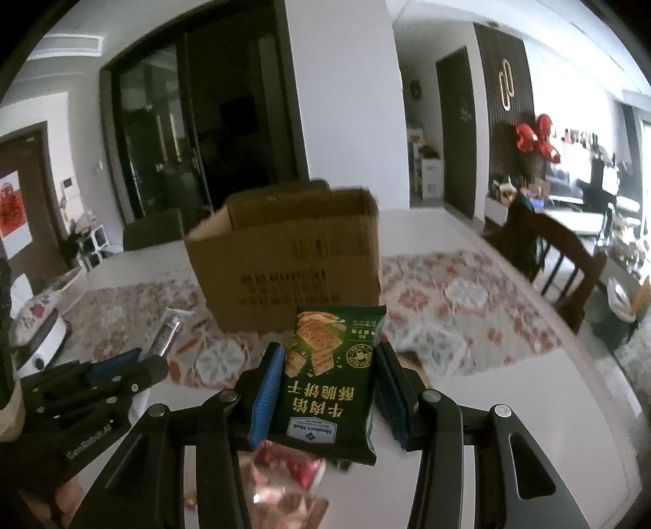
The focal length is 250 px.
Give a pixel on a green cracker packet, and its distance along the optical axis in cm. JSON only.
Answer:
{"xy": [330, 379], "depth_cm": 10.7}

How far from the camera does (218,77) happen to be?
111.6cm

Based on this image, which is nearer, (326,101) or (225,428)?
(225,428)

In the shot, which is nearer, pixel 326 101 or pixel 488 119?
pixel 326 101

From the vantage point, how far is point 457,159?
2.60m

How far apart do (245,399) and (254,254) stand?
20.8 cm

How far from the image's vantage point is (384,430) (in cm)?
19.8

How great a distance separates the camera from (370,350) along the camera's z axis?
0.381 feet

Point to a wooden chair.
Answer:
[575,246]

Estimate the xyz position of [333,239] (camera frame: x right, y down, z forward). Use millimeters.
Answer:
(4, -41, 252)

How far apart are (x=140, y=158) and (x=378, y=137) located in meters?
1.72

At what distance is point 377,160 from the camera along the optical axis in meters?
1.32

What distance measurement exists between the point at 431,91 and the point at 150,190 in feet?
12.04

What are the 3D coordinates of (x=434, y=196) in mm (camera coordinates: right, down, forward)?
(1524, -1213, 3282)

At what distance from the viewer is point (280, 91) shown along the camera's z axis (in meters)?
1.19

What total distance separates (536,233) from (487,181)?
2073 millimetres

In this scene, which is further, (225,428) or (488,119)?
(488,119)

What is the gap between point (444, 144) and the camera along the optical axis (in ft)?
9.18

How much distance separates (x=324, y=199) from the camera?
36.9 centimetres

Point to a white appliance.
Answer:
[48,344]
